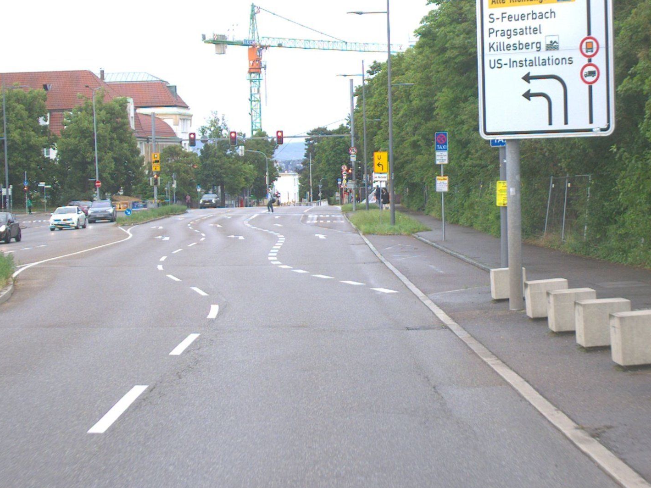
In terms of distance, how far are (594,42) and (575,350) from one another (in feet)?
21.5

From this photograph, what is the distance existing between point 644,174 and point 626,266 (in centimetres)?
347

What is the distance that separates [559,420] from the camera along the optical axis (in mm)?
11396

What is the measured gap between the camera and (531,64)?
21642mm

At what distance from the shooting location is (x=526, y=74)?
21.7 metres

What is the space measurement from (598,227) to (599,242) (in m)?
1.48

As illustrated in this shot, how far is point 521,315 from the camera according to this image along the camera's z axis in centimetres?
2084

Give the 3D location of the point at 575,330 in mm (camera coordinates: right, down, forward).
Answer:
(2874, 987, 18052)

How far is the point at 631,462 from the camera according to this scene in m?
9.26

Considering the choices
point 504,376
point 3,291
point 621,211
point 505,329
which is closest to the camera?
point 504,376

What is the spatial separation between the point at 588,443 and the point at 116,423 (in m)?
3.36

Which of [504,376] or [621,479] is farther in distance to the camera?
[504,376]

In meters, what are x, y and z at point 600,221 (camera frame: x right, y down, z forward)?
(7.04, -0.56, 40.18)

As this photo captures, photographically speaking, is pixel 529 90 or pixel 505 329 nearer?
pixel 505 329

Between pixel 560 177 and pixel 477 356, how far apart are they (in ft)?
106

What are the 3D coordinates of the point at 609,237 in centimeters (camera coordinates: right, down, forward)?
(712, -17, 3928)

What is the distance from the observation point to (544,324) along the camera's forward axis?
19202 mm

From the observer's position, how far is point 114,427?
10973 millimetres

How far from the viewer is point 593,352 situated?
15831 mm

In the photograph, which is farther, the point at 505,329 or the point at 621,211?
the point at 621,211

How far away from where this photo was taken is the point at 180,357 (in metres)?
16.0

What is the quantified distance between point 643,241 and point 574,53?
44.2 feet

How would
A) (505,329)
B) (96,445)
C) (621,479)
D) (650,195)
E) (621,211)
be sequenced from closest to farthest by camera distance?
1. (621,479)
2. (96,445)
3. (505,329)
4. (650,195)
5. (621,211)
